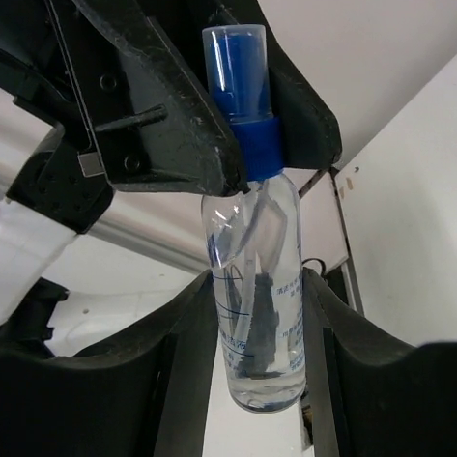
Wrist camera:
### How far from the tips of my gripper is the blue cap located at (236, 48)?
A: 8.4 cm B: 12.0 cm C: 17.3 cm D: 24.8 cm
A

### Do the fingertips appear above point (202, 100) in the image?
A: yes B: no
B

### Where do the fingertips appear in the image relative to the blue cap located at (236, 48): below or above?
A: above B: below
B

